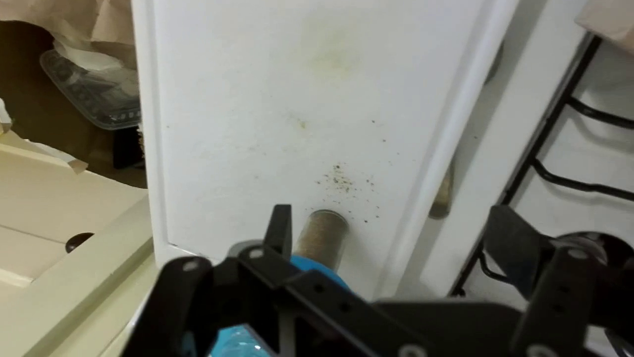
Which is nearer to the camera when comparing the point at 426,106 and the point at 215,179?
the point at 426,106

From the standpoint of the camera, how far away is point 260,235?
1.268 ft

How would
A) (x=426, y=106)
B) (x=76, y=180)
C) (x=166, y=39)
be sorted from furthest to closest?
1. (x=76, y=180)
2. (x=166, y=39)
3. (x=426, y=106)

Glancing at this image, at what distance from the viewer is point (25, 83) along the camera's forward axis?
1.712 ft

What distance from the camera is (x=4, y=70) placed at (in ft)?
1.626

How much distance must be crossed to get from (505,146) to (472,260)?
0.131m

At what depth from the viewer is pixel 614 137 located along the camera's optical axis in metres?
0.316

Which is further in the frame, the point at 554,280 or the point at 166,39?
the point at 166,39

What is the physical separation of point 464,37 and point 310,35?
11.0 centimetres

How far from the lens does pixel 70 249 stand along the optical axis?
670 mm

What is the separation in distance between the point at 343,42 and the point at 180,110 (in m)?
0.165

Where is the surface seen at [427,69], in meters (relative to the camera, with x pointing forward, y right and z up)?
(0.265, 0.079, 0.081)

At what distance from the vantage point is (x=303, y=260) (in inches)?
10.11

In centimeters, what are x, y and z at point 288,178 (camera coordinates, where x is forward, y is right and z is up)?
(34.1, -2.9, 0.1)

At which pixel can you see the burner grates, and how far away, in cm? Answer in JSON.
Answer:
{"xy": [598, 115], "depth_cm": 26.6}

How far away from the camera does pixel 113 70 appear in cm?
54.8

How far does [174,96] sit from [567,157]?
364 millimetres

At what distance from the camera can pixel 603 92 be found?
300mm
